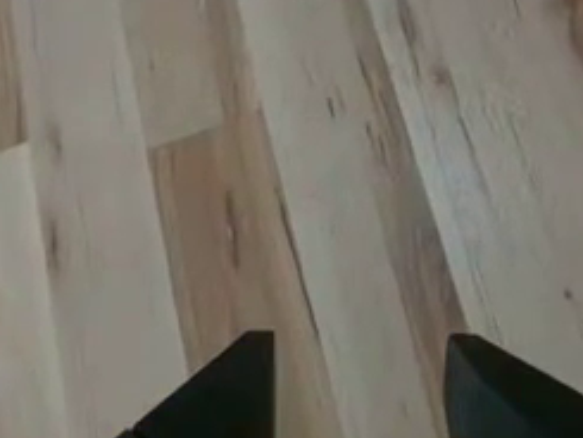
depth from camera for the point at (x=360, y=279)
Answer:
Around 24.6 centimetres.
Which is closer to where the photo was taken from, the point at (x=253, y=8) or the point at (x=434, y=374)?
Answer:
The point at (x=434, y=374).
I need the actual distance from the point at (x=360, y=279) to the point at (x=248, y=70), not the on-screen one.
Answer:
Around 8.8 centimetres.
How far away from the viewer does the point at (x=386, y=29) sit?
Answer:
Around 26.9 centimetres.
